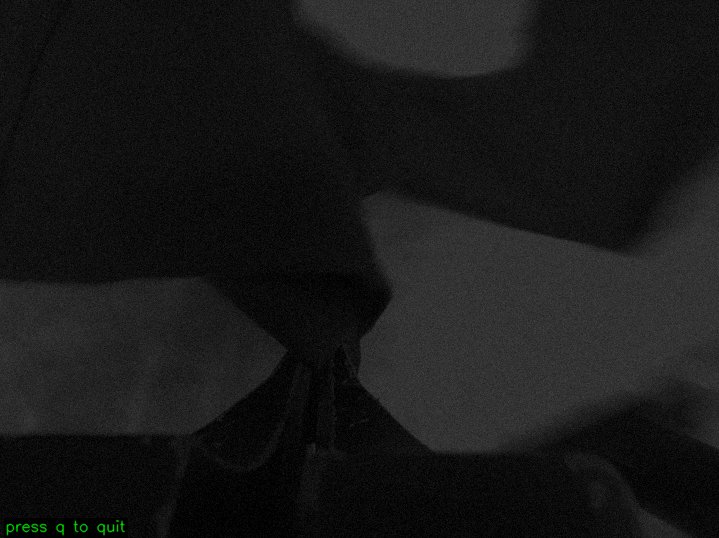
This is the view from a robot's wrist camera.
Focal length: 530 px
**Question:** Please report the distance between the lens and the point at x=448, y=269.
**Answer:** Its depth is about 29 cm.

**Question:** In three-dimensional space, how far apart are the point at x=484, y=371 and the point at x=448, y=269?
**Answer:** Best guess: 8 cm.

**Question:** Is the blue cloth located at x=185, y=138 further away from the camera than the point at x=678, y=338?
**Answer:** no

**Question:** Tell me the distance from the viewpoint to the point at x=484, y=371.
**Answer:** 32 cm.

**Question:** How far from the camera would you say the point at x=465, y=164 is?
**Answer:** 28 cm.

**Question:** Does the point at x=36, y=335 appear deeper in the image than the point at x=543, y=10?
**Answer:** no

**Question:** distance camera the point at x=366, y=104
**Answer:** It's roughly 23 cm from the lens.

